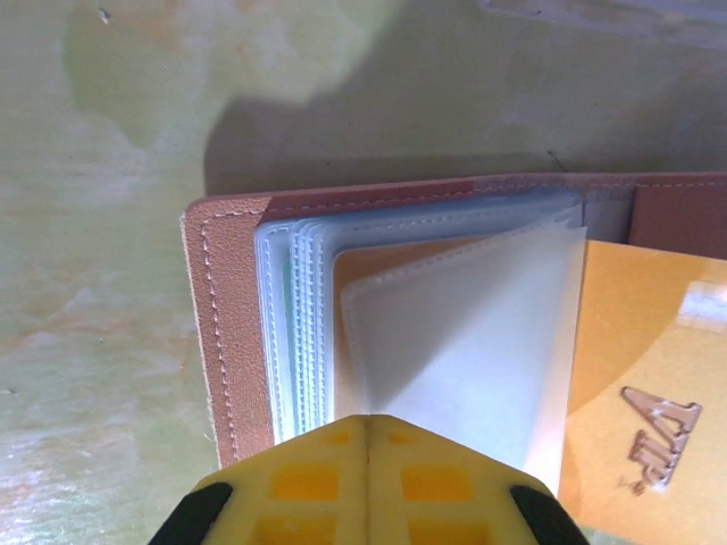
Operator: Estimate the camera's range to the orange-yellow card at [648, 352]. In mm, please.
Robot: Looks like 105 mm.
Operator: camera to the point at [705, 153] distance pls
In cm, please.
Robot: Approximately 11.9 cm.
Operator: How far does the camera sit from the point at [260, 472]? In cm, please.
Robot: About 6.8 cm.
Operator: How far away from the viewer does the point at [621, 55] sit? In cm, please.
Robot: It's 9.9 cm away.
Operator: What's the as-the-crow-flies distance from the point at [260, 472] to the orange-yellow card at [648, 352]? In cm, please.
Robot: Roughly 9.2 cm in a straight line.
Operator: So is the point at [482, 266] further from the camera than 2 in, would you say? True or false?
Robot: True
